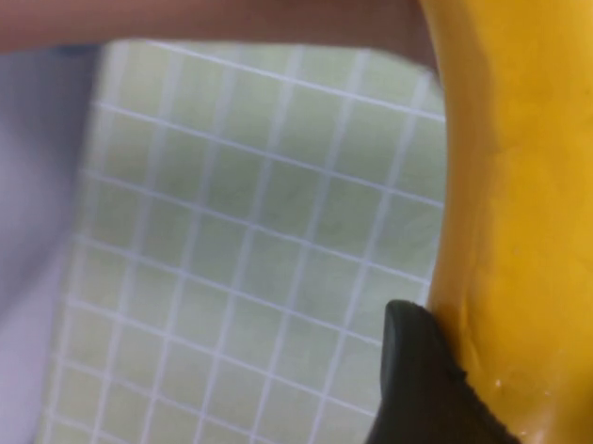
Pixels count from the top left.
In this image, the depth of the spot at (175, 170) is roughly 38.7cm.
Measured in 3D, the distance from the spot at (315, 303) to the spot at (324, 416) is 7.9cm.
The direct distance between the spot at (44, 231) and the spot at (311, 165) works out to 21.0cm.
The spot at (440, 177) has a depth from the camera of 33.8cm.
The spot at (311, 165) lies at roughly 36.0cm from the camera.
